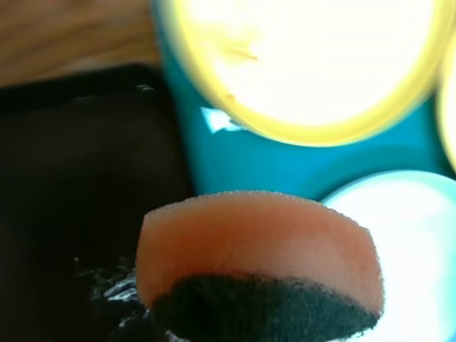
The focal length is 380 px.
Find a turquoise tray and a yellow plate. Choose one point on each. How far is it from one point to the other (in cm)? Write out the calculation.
Turquoise tray: pixel (242, 162), depth ≈ 26.5 cm
Yellow plate: pixel (317, 68), depth ≈ 25.8 cm
Gap in the image plane ≈ 8.1 cm
Depth gap = 26.5 - 25.8 = 0.7 cm
Straight-line distance = √(gap in the image plane² + depth gap²) = √(8.1² + 0.7²) = 8.1 cm
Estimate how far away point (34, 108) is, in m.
0.237
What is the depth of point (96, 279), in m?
0.267
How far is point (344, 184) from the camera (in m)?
0.280
